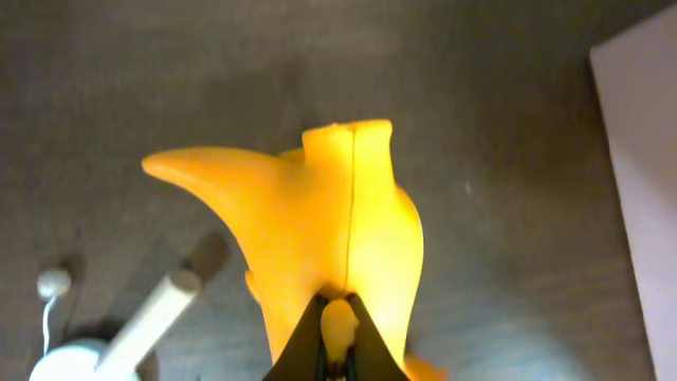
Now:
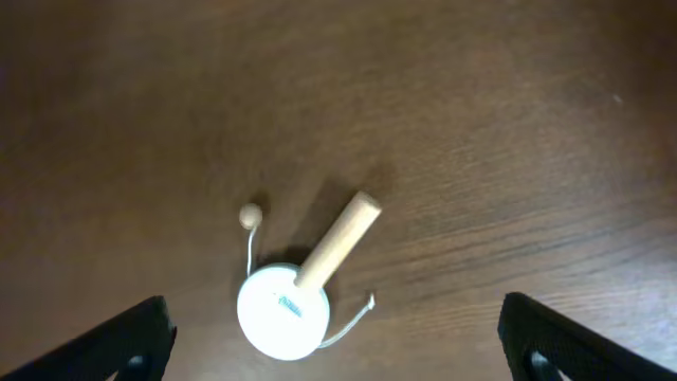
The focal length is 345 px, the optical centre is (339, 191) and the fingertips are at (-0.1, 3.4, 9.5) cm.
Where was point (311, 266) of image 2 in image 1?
[112, 351]
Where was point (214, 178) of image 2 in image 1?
[19, 227]
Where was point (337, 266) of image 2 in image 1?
[150, 350]
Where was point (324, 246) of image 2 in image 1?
[129, 329]
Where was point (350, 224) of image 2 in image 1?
[156, 310]
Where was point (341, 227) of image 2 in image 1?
[146, 310]
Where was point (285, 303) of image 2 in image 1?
out of view
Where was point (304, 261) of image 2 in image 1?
[109, 343]
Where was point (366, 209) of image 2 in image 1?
[173, 294]
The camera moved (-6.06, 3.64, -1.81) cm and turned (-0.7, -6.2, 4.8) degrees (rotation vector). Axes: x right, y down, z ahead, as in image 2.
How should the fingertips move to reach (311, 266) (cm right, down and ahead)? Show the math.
Match in image 1: (112, 351)
Lens distortion: small
With the camera's turn undone = (112, 351) rotated by (0.7, 6.2, -4.8) degrees = (176, 352)
Parallax in x = 176 - 311 = -135 px
Pixels from centre = 176 - 339 = -163 px
Depth = (focal length × move right - pixels from centre × move ahead) / parallax = (345 × (-6.06) - (-163) × (-1.81)) / (-135) = (-2090.7 - 295.03) / (-135) = -2385.73 / (-135) = 17.7 cm
Right of the camera = (x - centre x) × depth / focal length = (311 - 339) × 17.7 / 345 = -1.4 cm
Down from the camera = (y - centre y) × depth / focal length = (266 - 191) × 17.7 / 345 = 3.8 cm
Offset = (right, down, depth) - fingertips = (-1.4, 3.8, 17.7) - (-0.1, 3.4, 9.5) = (-1.3, 0.4, 8.2) cm
Between the fingers? no
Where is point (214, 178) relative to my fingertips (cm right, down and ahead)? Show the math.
Match in image 1: (19, 227)
Lens distortion: small
With the camera's turn undone = (19, 227) rotated by (0.7, 6.2, -4.8) degrees = (86, 243)
Parallax in x = 86 - 214 = -128 px
Pixels from centre = 86 - 339 = -253 px
Depth = (focal length × move right - pixels from centre × move ahead) / parallax = (345 × (-6.06) - (-253) × (-1.81)) / (-128) = (-2090.7 - 457.93) / (-128) = -2548.63 / (-128) = 19.9 cm
Right of the camera = (x - centre x) × depth / focal length = (214 - 339) × 19.9 / 345 = -7.2 cm
Down from the camera = (y - centre y) × depth / focal length = (178 - 191) × 19.9 / 345 = -0.7 cm
Offset = (right, down, depth) - fingertips = (-7.2, -0.7, 19.9) - (-0.1, 3.4, 9.5) = (-7.1, -4.1, 10.4) cm
Between the fingers? no
